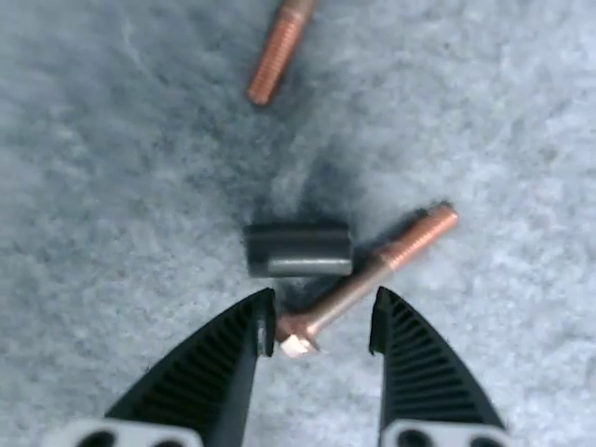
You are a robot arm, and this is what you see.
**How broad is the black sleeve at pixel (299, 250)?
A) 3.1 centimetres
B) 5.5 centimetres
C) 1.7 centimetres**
C

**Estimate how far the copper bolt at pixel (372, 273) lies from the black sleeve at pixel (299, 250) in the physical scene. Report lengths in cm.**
2.7 centimetres

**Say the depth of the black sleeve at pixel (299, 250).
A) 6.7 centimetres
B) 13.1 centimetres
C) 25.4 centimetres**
B

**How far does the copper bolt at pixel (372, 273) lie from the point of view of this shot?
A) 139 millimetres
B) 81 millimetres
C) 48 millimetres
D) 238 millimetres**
A

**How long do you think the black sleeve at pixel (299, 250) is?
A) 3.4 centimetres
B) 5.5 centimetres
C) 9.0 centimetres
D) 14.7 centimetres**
A

